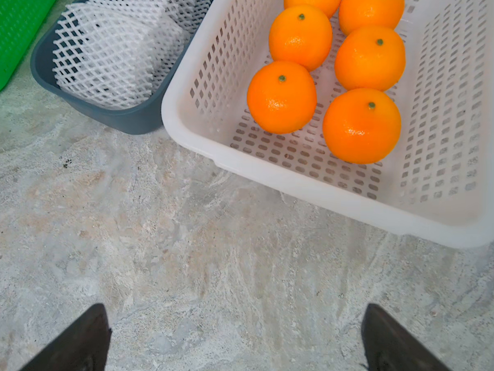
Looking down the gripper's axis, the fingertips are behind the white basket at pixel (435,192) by 146 mm.
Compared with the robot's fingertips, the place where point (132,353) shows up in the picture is lower.
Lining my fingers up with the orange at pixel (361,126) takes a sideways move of 126 mm to the right.
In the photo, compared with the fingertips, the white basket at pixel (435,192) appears higher.
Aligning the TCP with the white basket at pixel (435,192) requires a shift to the right.
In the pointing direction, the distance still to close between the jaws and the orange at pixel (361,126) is 193 mm.
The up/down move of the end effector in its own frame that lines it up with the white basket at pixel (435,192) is 47 mm down.
